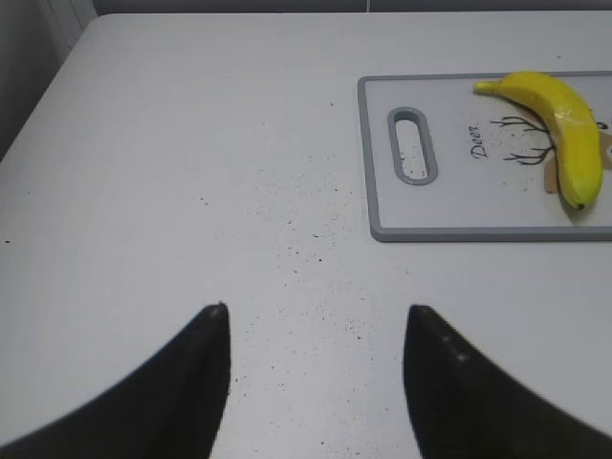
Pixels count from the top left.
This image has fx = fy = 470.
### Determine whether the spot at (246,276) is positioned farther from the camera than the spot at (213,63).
No

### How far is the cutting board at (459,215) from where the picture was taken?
408 millimetres

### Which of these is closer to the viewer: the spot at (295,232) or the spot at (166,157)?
The spot at (295,232)

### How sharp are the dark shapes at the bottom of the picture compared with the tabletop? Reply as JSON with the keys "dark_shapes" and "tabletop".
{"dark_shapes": "blurry", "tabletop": "sharp"}

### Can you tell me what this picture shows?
It shows a speckled white tabletop with a banana lying on a grey-edged board at the upper right, and two blurry dark gripper fingers at the bottom.

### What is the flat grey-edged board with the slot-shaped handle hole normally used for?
It looks like a cutting board, which is normally used for chopping and slicing food.

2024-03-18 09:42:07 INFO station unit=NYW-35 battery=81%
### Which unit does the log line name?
The log line names unit NYW-35.

